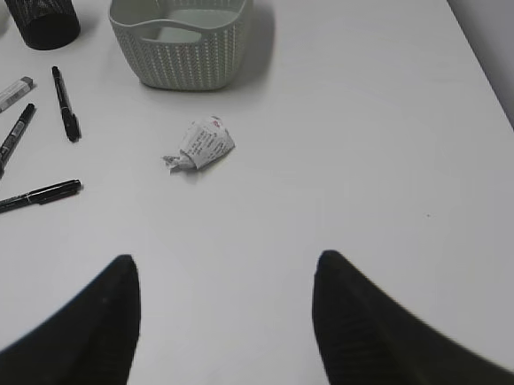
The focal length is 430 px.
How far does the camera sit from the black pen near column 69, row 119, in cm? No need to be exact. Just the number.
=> 48
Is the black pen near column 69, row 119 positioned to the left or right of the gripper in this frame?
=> left
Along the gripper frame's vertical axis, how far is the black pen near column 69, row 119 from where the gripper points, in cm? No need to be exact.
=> 5 down
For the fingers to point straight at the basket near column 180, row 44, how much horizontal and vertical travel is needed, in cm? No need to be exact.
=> 4 left, then 3 up
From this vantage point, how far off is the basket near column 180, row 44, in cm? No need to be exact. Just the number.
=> 45
